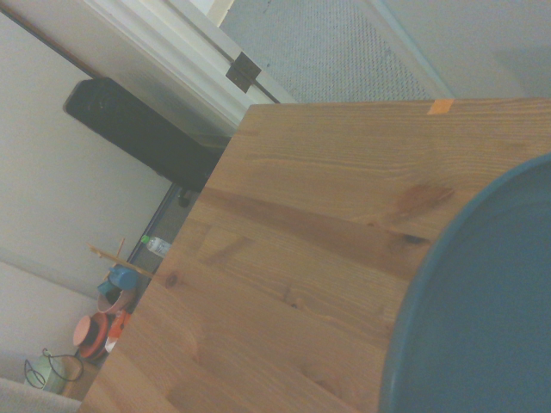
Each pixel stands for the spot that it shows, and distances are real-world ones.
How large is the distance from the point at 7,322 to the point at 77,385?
41.2 cm

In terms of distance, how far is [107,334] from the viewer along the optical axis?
2.07m

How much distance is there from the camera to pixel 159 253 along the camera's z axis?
6.514ft

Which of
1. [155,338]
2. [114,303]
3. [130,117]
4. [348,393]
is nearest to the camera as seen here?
[348,393]

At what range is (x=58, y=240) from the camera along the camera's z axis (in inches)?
85.67

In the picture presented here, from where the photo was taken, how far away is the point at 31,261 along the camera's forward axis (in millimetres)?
2111

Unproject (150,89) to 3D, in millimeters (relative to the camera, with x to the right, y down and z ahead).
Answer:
(-510, -474, 2127)

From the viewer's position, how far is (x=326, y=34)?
2.34m

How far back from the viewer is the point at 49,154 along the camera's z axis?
6.991ft

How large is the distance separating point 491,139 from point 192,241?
0.38 metres

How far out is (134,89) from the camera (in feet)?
7.47

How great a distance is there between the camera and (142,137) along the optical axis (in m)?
1.88

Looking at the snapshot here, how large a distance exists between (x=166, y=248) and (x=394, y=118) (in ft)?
5.24

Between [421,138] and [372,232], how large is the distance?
0.322 ft

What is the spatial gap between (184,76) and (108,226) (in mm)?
849

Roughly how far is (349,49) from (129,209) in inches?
46.90

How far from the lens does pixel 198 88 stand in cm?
185.2

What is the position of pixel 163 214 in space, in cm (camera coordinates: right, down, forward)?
(-52.9, 4.3, 244.8)

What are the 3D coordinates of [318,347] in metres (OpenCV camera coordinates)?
(0.035, 0.118, 0.434)

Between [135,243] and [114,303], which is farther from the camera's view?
[135,243]

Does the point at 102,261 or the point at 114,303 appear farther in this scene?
the point at 102,261

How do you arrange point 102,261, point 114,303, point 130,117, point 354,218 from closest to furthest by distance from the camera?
point 354,218 → point 130,117 → point 114,303 → point 102,261

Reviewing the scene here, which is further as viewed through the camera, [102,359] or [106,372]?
[102,359]
